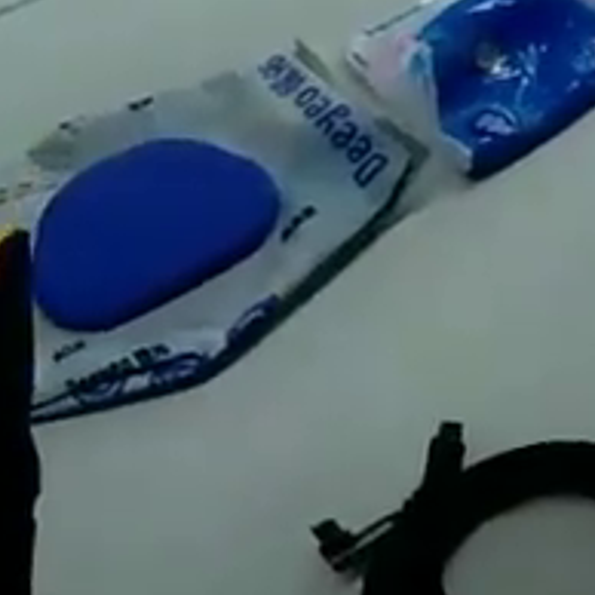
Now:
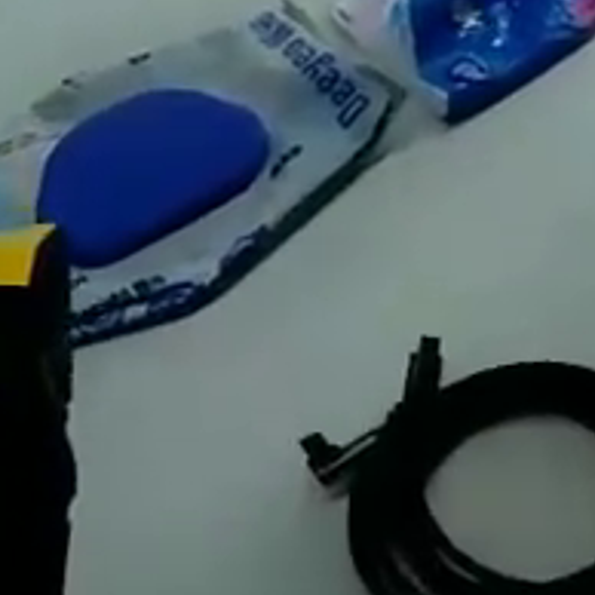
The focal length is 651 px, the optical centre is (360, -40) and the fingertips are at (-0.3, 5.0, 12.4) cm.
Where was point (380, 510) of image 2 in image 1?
out of view
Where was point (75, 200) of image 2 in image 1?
[72, 258]
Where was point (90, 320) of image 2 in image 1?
[89, 389]
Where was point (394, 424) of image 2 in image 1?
[411, 510]
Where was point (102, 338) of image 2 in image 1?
[102, 408]
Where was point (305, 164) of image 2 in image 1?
[318, 227]
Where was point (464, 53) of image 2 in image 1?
[489, 104]
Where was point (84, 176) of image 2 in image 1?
[82, 231]
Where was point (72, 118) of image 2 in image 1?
[70, 167]
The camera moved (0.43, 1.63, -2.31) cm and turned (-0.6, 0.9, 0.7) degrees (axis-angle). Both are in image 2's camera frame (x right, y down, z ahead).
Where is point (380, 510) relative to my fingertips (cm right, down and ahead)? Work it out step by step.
Same point in image 1: out of view, so can't triangulate
Estimated depth: about 14.3 cm
Right of the camera: about 0.6 cm
Down from the camera: about 16.5 cm
Offset = (right, down, depth) - fingertips = (0.6, 16.5, 14.3) - (-0.3, 5.0, 12.4) = (0.9, 11.5, 1.9) cm
Between the fingers? no
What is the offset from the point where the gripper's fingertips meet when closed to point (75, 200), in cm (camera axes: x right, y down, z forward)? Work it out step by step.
Same point in image 1: (72, 258)
Lens distortion: too large to triangulate
Estimated depth: about 24.2 cm
Right of the camera: about -12.1 cm
Down from the camera: about 10.1 cm
Offset = (right, down, depth) - fingertips = (-12.1, 10.1, 24.2) - (-0.3, 5.0, 12.4) = (-11.8, 5.1, 11.8) cm
Between the fingers? no
